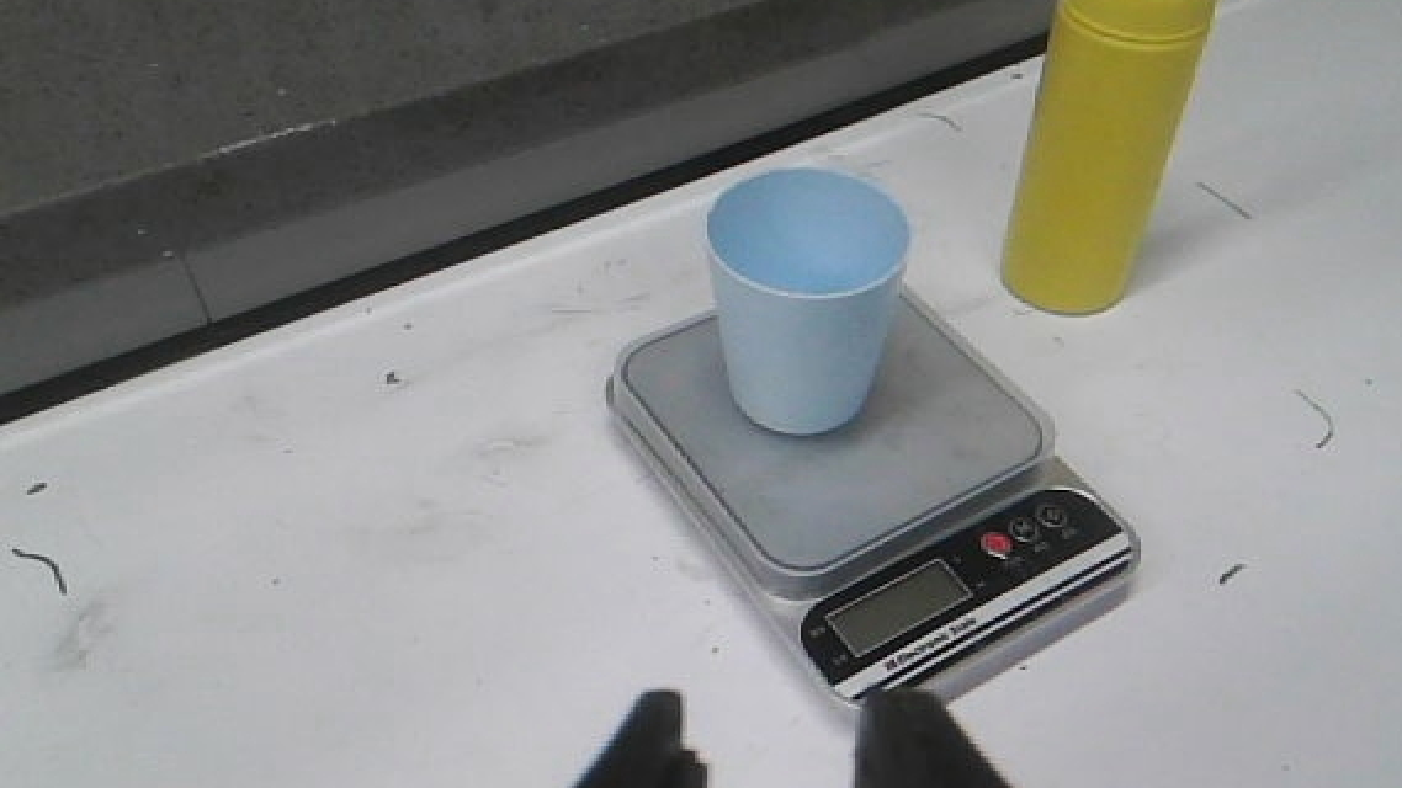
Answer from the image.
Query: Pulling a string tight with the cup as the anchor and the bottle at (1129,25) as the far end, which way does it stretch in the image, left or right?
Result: right
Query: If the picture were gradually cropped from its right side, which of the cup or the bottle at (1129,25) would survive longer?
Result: the cup
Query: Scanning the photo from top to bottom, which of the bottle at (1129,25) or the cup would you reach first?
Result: the bottle
